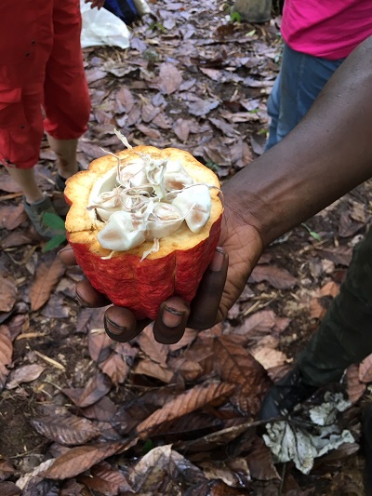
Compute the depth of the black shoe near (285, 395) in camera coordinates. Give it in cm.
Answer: 128 cm
